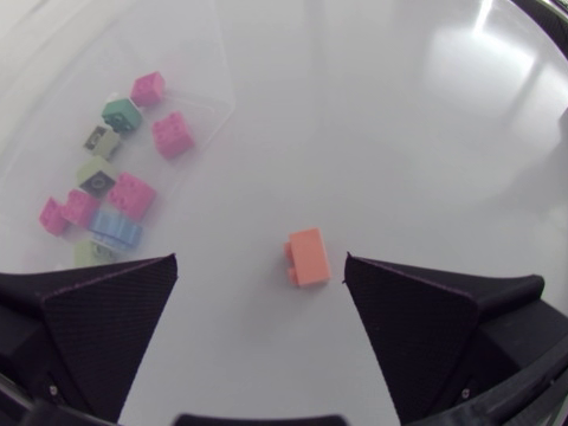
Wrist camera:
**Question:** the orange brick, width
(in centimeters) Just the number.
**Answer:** 2.2

